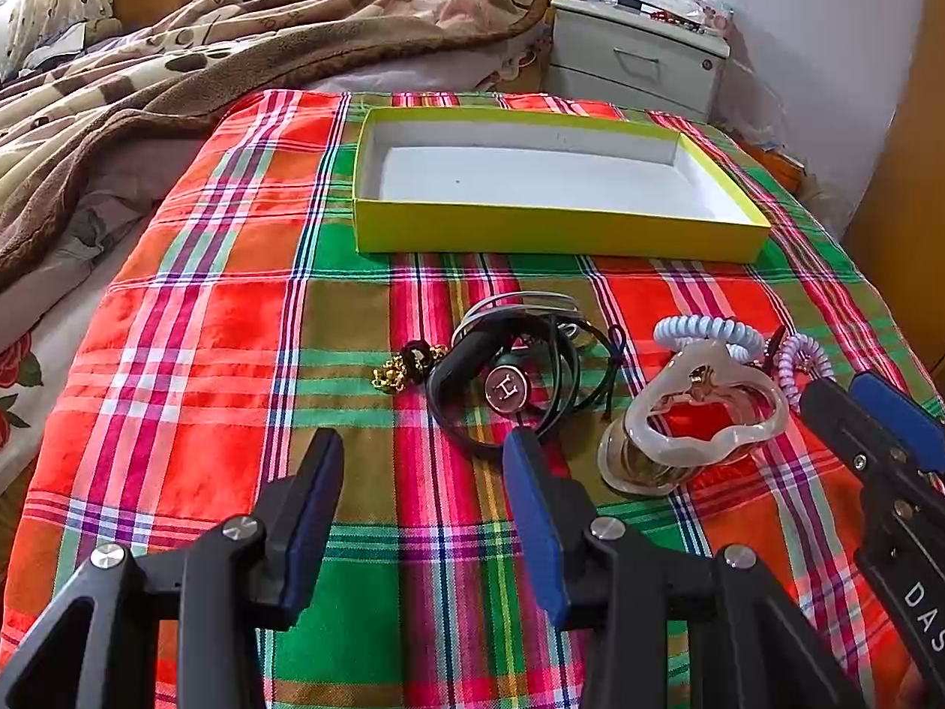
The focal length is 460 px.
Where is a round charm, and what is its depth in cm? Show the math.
Position in the image: (504, 386)
Edges: (493, 368), (521, 411)
Apparent size = sqrt((521 - 493)^2 + (411 - 368)^2) = 51 px
Actual size: about 2.1 cm
Distance = focal length * actual size / apparent size = 460 * 2.1 / 51 = 18.9 cm
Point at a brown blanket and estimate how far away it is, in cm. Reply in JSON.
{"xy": [54, 142], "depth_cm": 46.9}
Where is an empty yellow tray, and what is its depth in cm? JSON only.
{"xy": [560, 236], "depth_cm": 24.8}
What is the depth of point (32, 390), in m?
0.319
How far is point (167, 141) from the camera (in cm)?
43.2
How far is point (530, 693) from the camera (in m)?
0.108
